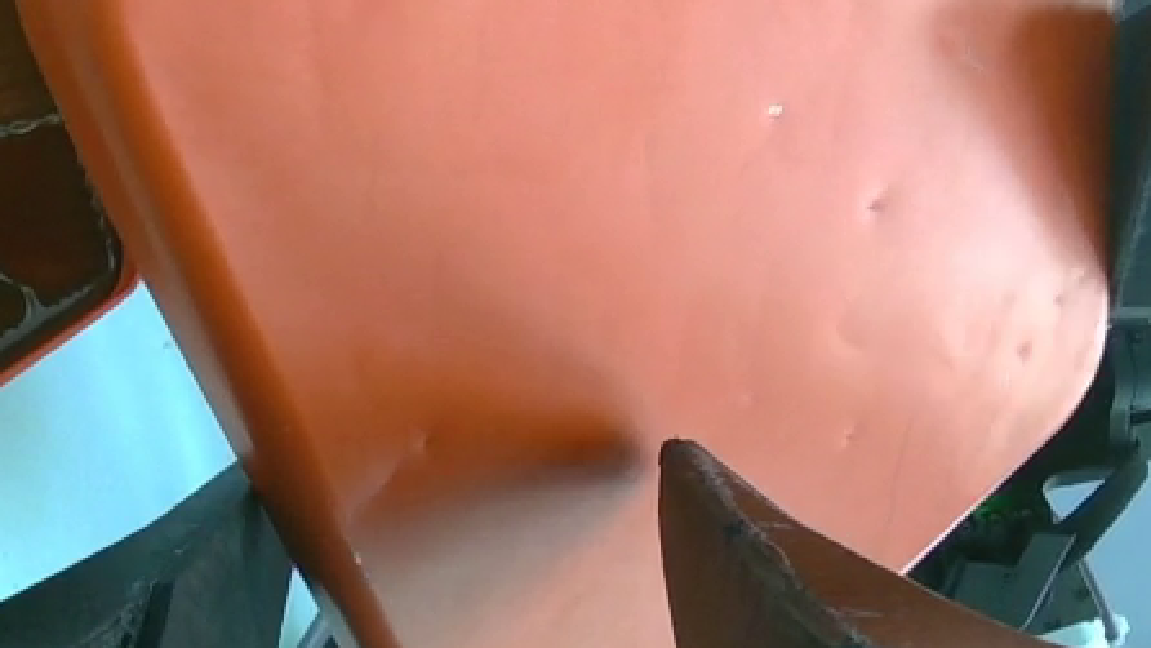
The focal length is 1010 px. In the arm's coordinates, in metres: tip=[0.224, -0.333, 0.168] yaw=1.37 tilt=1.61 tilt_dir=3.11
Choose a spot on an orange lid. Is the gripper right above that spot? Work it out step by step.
Orange lid: pixel (563, 91)
Spot straight below the gripper: (471, 457)
Gap right in the image ≈ -0.051 m (measured in the arm's xy plane; from this camera angle, the point appears right of the landing spot)
Gap up in the image ≈ 0.008 m
Image right, in the arm's axes = (cos(yaw), sin(yaw)) = (cos(1.37), sin(1.37)) = (0.199, 0.980)
Image up, in the arm's axes = (-sin(yaw), cos(yaw)) = (-0.980, 0.199)
Move = gap right * image right + gap up * image up = -0.051 * (0.199, 0.980) + 0.008 * (-0.980, 0.199) = (-0.018, -0.048) m
Goal = tip + move = (0.224, -0.333) + (-0.018, -0.048) = (0.206, -0.381) m
Distance to move = sqrt((-0.018)^2 + (-0.048)^2) = 0.051 m
Lined up (within 0.02 m)? 0.051 >= 0.02, so no
